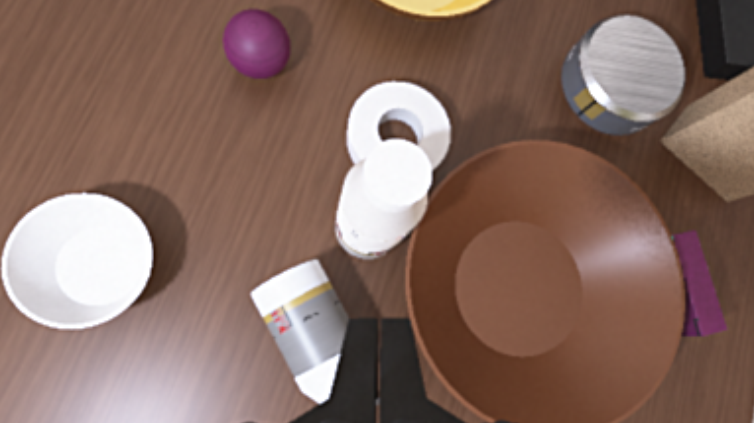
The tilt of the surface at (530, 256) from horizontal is 0°.
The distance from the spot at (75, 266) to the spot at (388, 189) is 0.209 meters.
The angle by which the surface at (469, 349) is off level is 47°.
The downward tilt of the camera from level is 75°.
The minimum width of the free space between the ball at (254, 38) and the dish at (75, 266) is 0.111 meters.
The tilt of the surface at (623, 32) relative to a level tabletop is 0°.
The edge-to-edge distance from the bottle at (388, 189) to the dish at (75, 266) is 0.107 meters.
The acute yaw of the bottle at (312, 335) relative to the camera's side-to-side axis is 61°.
